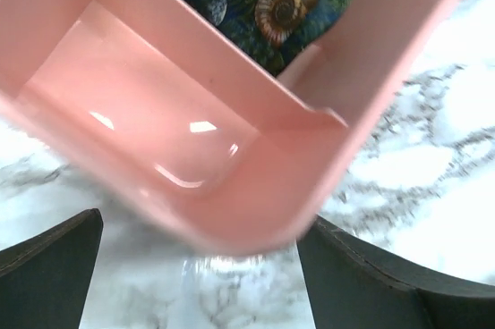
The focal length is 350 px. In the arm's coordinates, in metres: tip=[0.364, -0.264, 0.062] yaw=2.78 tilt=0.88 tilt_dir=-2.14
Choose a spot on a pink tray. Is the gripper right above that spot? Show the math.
Pink tray: at (84, 50)
Where the gripper would land: (195, 219)
Gap right in the picture ≈ -0.048 m
Gap up in the picture ≈ 0.080 m
Picture right, in the arm's axes = (cos(yaw), sin(yaw)) = (cos(2.78), sin(2.78)) = (-0.935, 0.354)
Picture up, in the arm's axes = (-sin(yaw), cos(yaw)) = (-0.354, -0.935)
Move = gap right × picture right + gap up × picture up = -0.048 × (-0.935, 0.354) + 0.080 × (-0.354, -0.935) = (0.017, -0.092) m
Target = tip + move = (0.364, -0.264) + (0.017, -0.092) = (0.381, -0.356) m
Length of the move = √(0.017² + (-0.092)²) = 0.094 m
Lined up (within 0.02 m)? 0.094 ≥ 0.02, so no
